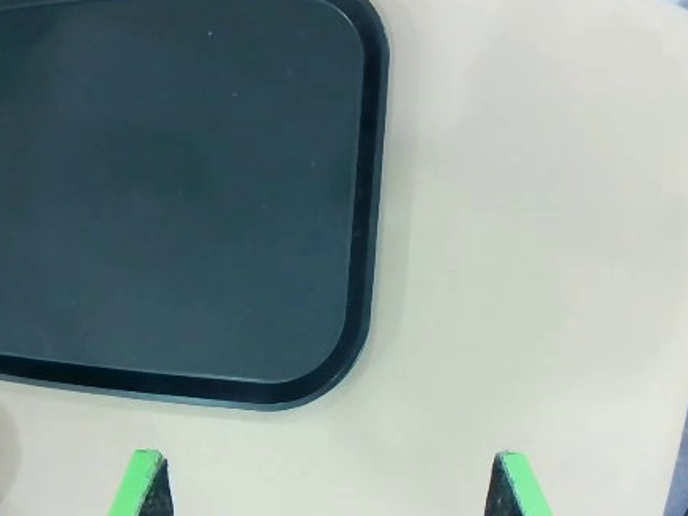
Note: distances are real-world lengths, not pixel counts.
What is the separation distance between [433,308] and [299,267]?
3.32 inches

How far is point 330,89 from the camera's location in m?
0.333

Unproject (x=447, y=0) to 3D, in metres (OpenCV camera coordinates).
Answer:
(0.066, -0.166, 0.337)

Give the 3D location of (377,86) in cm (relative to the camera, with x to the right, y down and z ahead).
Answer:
(2.0, -10.1, 32.6)

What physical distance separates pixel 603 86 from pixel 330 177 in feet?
0.633

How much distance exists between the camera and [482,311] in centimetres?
34.3

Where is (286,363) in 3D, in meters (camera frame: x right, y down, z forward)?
(-0.034, 0.063, 0.336)

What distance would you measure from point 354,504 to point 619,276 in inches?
8.99

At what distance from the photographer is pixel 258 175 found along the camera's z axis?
1.092ft

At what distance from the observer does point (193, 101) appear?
0.331 metres

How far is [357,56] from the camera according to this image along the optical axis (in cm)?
33.3

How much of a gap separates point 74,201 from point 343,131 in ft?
0.565

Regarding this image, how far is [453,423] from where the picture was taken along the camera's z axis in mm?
344

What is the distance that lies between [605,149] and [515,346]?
0.142m

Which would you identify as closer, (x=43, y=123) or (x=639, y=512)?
(x=43, y=123)

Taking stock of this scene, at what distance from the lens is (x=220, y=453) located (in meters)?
0.340

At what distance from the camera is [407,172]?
339 millimetres

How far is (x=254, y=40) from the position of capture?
33.1 cm

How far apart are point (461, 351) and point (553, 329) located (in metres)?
0.062
